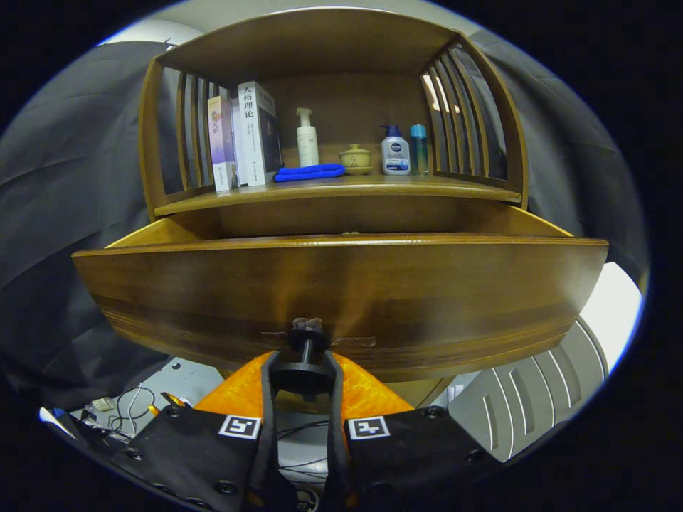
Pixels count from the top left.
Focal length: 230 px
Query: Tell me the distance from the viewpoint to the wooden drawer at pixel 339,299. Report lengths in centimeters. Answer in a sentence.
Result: From the viewpoint of this photo, the wooden drawer at pixel 339,299 is 12.7 cm away.
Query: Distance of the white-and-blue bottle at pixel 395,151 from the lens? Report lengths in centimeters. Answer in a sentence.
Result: In camera coordinates, the white-and-blue bottle at pixel 395,151 has a depth of 44.7 cm.
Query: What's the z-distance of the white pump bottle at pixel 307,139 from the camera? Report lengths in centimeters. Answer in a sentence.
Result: From the lens, the white pump bottle at pixel 307,139 is about 43.4 cm away.
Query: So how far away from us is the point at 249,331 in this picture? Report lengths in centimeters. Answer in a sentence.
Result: From the lens, the point at 249,331 is about 13.7 cm away.
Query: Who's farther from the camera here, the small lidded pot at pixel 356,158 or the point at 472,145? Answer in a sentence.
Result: Of the two, the small lidded pot at pixel 356,158 and the point at 472,145, the farther is the small lidded pot at pixel 356,158.
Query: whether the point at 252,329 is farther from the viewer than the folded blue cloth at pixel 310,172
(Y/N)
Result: N.
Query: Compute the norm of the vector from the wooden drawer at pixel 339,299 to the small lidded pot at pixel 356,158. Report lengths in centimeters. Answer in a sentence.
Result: Taking depth into account, the wooden drawer at pixel 339,299 and the small lidded pot at pixel 356,158 are 42.3 cm apart.
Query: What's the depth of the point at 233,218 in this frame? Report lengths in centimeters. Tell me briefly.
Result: The depth of the point at 233,218 is 39.1 cm.
